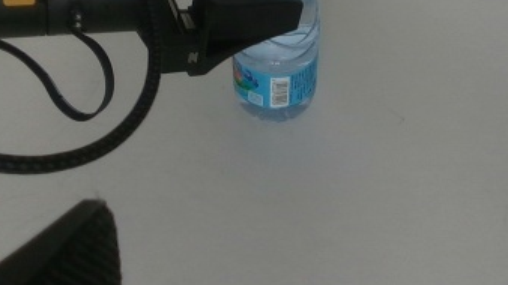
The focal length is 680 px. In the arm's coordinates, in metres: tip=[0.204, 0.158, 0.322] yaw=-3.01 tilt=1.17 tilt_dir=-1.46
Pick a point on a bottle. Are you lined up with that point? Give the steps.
Bottle: at (280, 60)
Spot straight below the gripper: below the image
Offset right in the image ≈ -0.006 m
Offset up in the image ≈ 0.276 m
Image right, in the arm's axes = (cos(yaw), sin(yaw)) = (cos(-3.01), sin(-3.01)) = (-0.991, -0.131)
Image up, in the arm's axes = (-sin(yaw), cos(yaw)) = (0.131, -0.991)
Move = offset right · image right + offset up · image up = -0.006 · (-0.991, -0.131) + 0.276 · (0.131, -0.991) = (0.042, -0.273) m
Goal = tip + move = (0.204, 0.158) + (0.042, -0.273) = (0.246, -0.115) m
Length of the move = √(0.042² + (-0.273)²) = 0.276 m
Lined up (within 0.02 m)? 0.276 ≥ 0.02, so no
